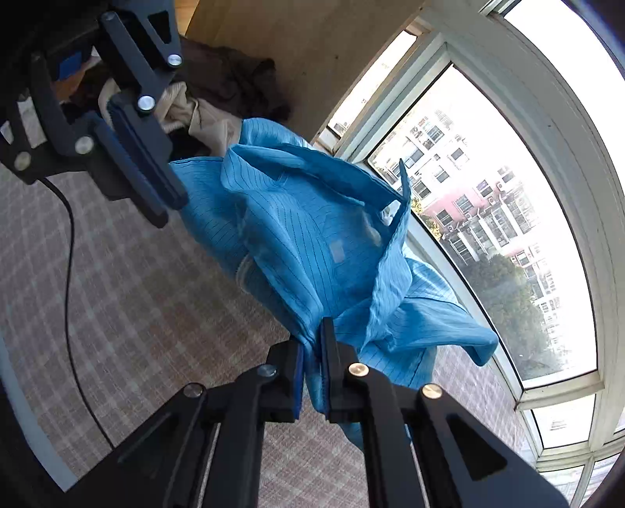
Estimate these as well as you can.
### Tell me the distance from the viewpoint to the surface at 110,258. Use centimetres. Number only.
18.8

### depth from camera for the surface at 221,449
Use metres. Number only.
0.036

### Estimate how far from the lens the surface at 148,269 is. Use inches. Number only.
8.1

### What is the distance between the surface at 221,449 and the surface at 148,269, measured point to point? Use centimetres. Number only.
22.6

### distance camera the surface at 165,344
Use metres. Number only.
0.190

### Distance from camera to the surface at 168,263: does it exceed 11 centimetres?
yes

